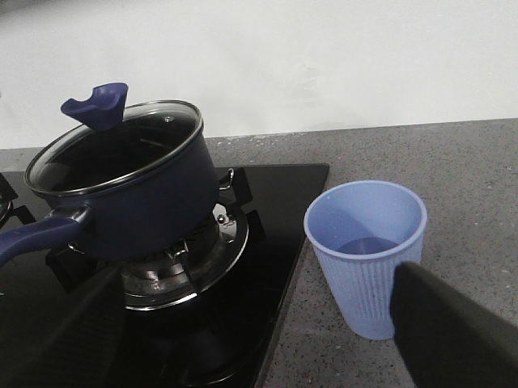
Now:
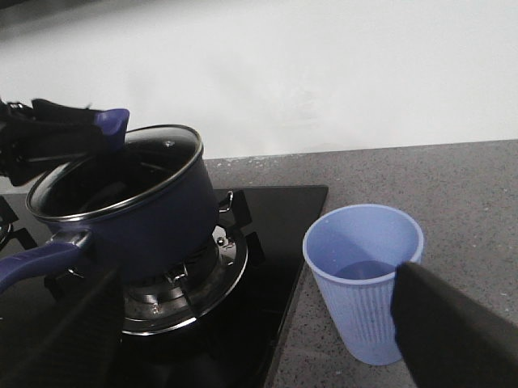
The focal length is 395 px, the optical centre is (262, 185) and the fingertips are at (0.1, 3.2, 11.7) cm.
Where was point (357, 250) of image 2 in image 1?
[359, 226]
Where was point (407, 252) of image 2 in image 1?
[409, 229]
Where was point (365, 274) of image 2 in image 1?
[367, 249]
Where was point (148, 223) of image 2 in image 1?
[148, 199]
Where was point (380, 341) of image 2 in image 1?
[381, 316]
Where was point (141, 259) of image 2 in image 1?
[141, 235]
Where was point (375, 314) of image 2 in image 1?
[376, 288]
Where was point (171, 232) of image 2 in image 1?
[171, 208]
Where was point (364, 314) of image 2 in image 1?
[365, 288]
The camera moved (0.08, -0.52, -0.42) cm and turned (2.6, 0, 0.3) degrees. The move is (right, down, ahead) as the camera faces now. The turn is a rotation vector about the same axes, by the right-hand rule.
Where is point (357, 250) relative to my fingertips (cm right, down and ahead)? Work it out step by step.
Same point in image 1: (359, 226)
Lens distortion: small
Corrected for the turn = (359, 226) rotated by (-2.6, 0, -0.3) degrees = (360, 244)
Shift in y = 244 - 250 = -6 px, too small to triangulate
Depth by eye ≈ 31.7 cm
Right of the camera = (x - centre x) * depth / focal length = (357 - 262) * 31.7 / 395 = 7.6 cm
Down from the camera = (y - centre y) * depth / focal length = (250 - 185) * 31.7 / 395 = 5.2 cm
From the fingertips = (right, down, depth) - fingertips = (7.6, 5.2, 31.7) - (0.1, 3.2, 11.7) = (7.5, 2.0, 20.0) cm
Is that point where the fingertips would close? no
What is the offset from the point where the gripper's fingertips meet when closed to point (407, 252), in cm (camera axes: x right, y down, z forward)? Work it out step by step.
Same point in image 1: (409, 229)
Lens distortion: small
Corrected for the turn = (409, 229) rotated by (-2.6, 0, -0.3) degrees = (410, 246)
Shift in y = 246 - 252 = -6 px, too small to triangulate
Depth by eye ≈ 27.8 cm
Right of the camera = (x - centre x) * depth / focal length = (407 - 262) * 27.8 / 395 = 10.2 cm
Down from the camera = (y - centre y) * depth / focal length = (252 - 185) * 27.8 / 395 = 4.7 cm
From the fingertips = (right, down, depth) - fingertips = (10.2, 4.7, 27.8) - (0.1, 3.2, 11.7) = (10.1, 1.5, 16.1) cm
Is that point where the fingertips would close? no
